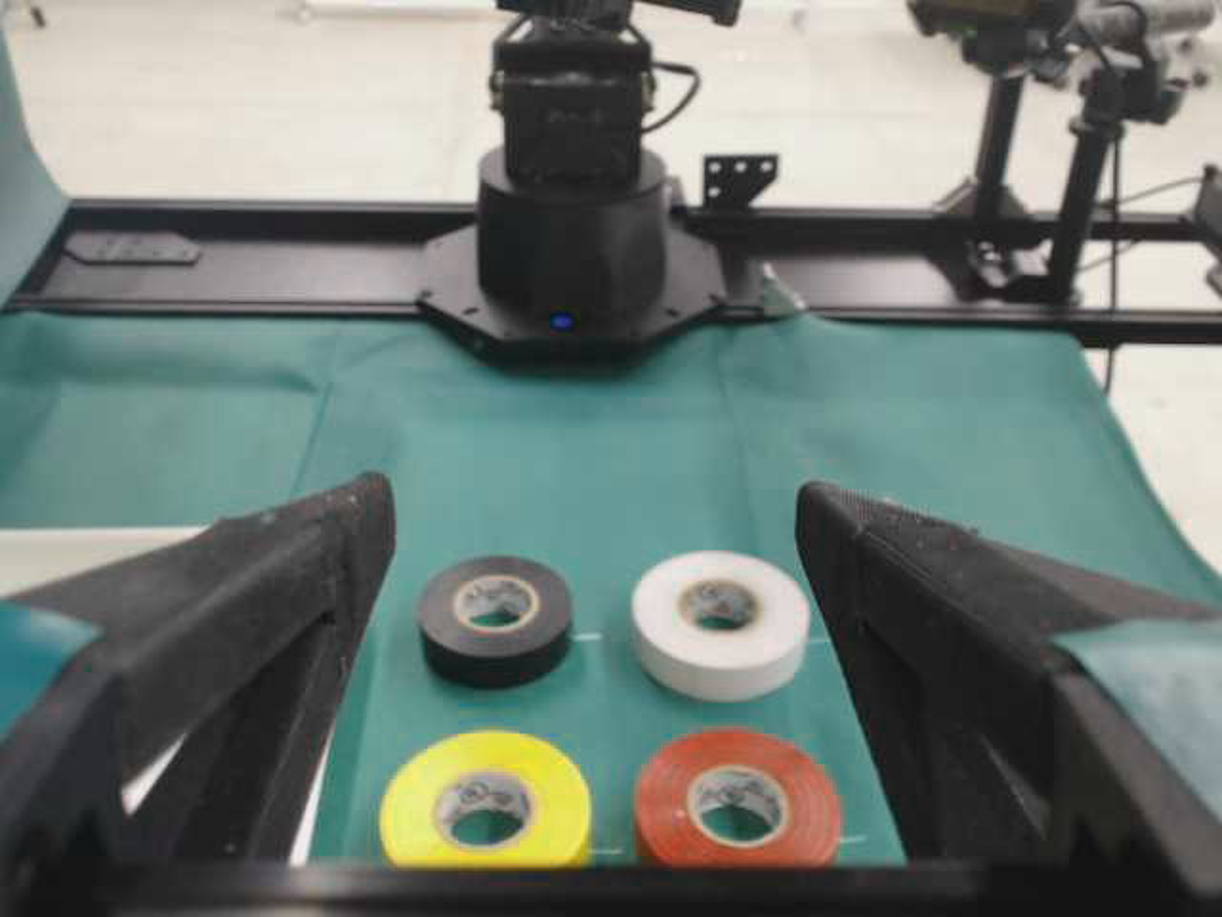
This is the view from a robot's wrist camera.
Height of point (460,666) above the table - 0.6 in
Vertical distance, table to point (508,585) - 0.8 in
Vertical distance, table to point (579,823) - 0.9 in
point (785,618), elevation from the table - 0.9 in
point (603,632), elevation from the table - 0.0 in
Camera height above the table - 14.3 in
